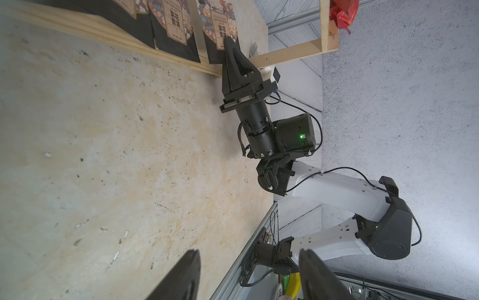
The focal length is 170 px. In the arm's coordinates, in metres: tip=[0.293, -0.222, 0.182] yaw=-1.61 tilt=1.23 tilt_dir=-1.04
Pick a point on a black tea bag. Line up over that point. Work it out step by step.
Black tea bag: at (220, 23)
Where the gripper would land: (84, 220)
Offset right in the picture ≈ 0.126 m
Offset up in the picture ≈ 0.260 m
Picture right, in the arm's axes = (cos(yaw), sin(yaw)) = (cos(-1.61), sin(-1.61)) = (-0.039, -0.999)
Picture up, in the arm's axes = (-sin(yaw), cos(yaw)) = (0.999, -0.039)
Move = offset right · picture right + offset up · picture up = 0.126 · (-0.039, -0.999) + 0.260 · (0.999, -0.039) = (0.255, -0.136) m
Goal = tip + move = (0.293, -0.222) + (0.255, -0.136) = (0.548, -0.358) m
Distance to move = √(0.255² + (-0.136)²) = 0.289 m
Lined up already (within 0.02 m)? 0.289 ≥ 0.02, so no
